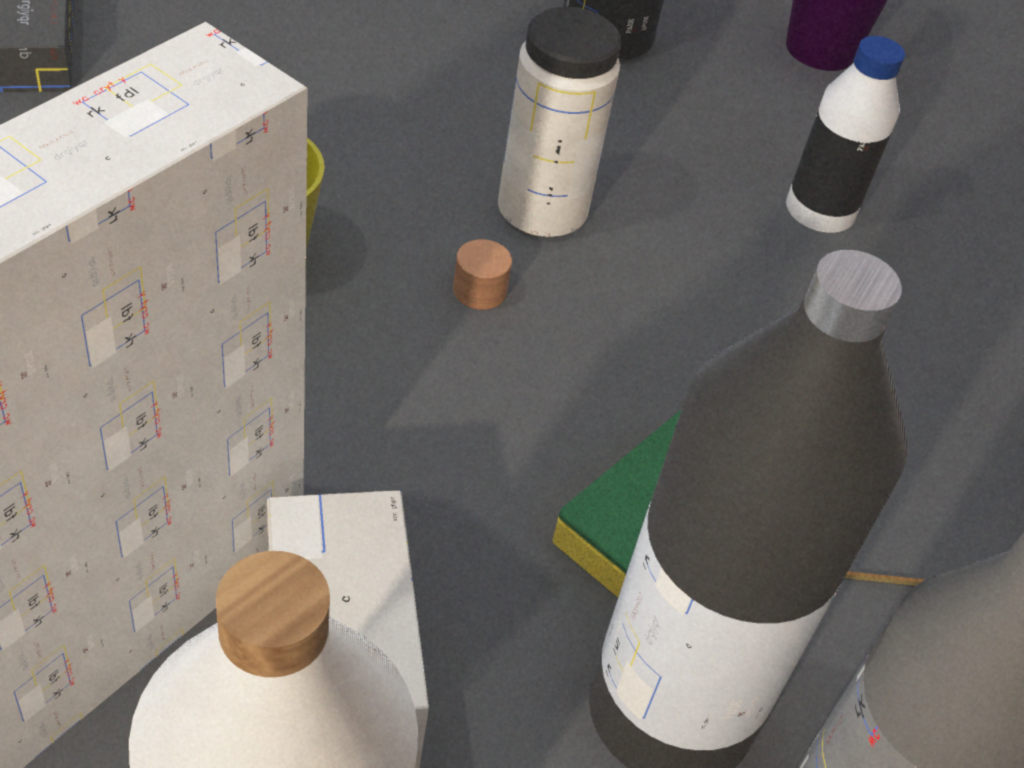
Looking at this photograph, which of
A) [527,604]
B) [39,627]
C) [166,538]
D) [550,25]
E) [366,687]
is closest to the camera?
[366,687]

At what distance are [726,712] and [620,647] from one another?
0.185 feet

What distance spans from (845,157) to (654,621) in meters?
0.444

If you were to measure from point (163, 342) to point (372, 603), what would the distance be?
17.3cm

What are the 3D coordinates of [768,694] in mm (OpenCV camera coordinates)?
(117, 141, 620)

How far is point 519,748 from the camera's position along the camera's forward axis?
26.77 inches

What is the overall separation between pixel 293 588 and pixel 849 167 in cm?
66.0

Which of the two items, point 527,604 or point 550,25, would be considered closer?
point 527,604

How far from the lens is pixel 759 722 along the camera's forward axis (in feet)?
2.128

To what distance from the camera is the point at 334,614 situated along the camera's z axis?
635 millimetres

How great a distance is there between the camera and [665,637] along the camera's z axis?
594 mm

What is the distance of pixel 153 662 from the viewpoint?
68.7 cm

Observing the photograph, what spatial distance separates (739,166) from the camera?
1006 millimetres

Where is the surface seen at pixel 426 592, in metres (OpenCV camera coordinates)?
(-0.046, 0.112, 0.733)

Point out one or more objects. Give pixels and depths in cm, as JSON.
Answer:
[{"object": "bottle", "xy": [753, 524], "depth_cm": 51.5}, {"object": "cylinder", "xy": [482, 274], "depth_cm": 85.6}]

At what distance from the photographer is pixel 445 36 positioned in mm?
1069

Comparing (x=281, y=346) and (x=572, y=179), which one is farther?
(x=572, y=179)

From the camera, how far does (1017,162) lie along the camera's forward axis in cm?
105.1
